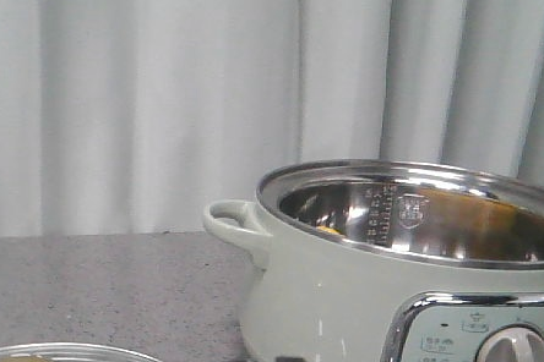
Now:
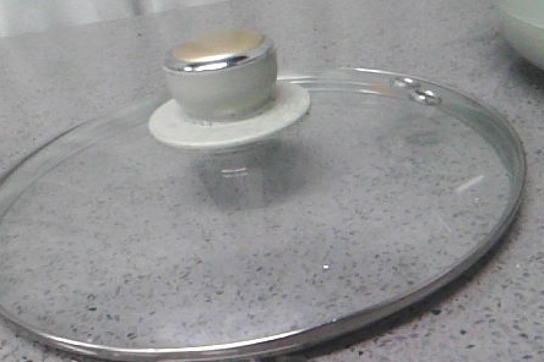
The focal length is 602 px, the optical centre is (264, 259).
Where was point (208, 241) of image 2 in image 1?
out of view
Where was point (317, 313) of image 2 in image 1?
out of view
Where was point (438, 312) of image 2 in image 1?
out of view
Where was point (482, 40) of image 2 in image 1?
[236, 329]
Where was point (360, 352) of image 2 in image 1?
out of view
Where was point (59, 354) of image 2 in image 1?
out of view
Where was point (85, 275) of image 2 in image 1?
out of view
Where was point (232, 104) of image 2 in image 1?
out of view
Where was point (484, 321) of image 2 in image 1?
out of view
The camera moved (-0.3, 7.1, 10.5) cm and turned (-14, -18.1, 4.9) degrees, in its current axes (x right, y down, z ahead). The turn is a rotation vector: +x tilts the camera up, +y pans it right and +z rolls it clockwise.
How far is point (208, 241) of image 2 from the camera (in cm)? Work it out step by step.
In image 1: out of view, so can't triangulate
Estimated depth ≈ 25.0 cm
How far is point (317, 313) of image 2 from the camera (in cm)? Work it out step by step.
In image 1: out of view, so can't triangulate
Estimated depth ≈ 20.4 cm
